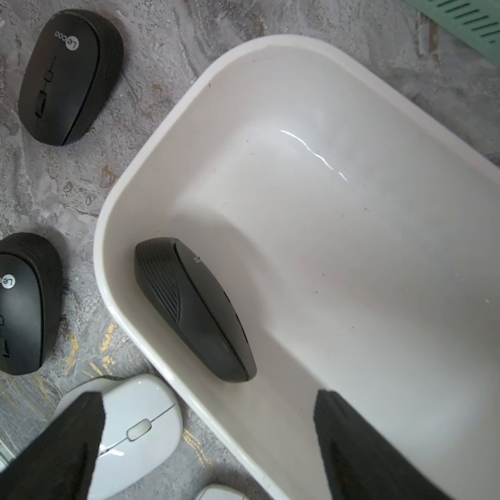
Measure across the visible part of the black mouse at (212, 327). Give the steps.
Physical size ≈ 9.1 cm
Edge pixels: (143, 241), (252, 377)
Size in the image = √((252 − 143)² + (377 − 241)²) = 174 px
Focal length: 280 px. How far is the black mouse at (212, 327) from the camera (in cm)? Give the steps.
Distance = focal length × physical size / size in the image = 280 × 9.1 / 174 = 14.6 cm
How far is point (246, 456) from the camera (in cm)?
12.7
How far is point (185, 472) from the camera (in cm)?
20.3
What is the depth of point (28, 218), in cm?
23.0
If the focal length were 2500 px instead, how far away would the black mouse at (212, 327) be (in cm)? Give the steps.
Distance = focal length × physical size / size in the image = 2500 × 9.1 / 174 = 130.7 cm
